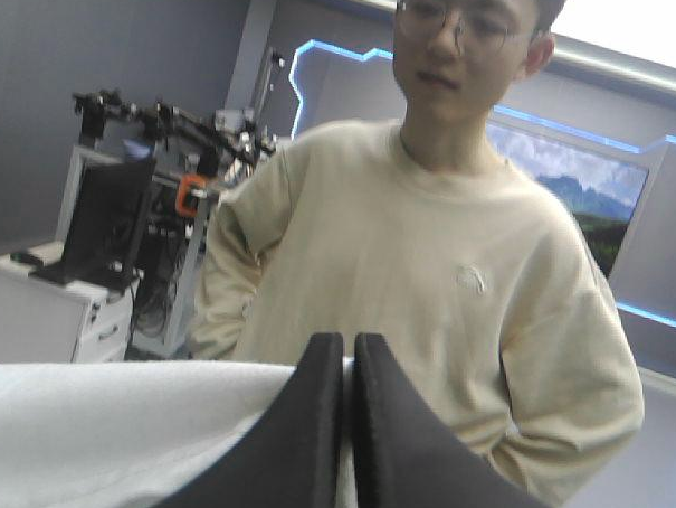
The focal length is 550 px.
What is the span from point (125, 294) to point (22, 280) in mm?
370

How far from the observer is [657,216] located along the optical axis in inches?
177.84

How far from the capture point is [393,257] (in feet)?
2.336

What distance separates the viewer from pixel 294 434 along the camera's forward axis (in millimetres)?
80

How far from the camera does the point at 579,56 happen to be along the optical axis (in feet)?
14.778

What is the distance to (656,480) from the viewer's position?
315.3 cm

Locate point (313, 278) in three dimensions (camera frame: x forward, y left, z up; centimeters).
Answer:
(74.7, 3.3, -3.2)

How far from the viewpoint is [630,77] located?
14.749 feet

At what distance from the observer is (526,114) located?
466.7 centimetres

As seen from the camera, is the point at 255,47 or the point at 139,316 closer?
the point at 139,316

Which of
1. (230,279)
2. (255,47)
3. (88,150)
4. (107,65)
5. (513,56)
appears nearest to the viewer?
(513,56)

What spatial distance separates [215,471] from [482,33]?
602 millimetres

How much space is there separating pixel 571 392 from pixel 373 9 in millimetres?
5629

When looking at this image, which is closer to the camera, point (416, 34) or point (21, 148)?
point (416, 34)

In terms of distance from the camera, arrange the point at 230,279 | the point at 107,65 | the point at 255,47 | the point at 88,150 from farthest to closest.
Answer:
1. the point at 255,47
2. the point at 107,65
3. the point at 88,150
4. the point at 230,279

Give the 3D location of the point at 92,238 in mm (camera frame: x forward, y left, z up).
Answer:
(1982, 874, 55)

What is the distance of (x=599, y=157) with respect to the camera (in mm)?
4558

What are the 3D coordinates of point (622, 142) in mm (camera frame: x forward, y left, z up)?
(4557, -2360, 923)

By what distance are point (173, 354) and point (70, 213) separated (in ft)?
2.894

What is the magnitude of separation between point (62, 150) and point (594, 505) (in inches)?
141.16

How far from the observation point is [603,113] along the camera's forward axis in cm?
457.0

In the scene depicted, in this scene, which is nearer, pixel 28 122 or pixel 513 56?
pixel 513 56

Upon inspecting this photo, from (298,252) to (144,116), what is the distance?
2.573m
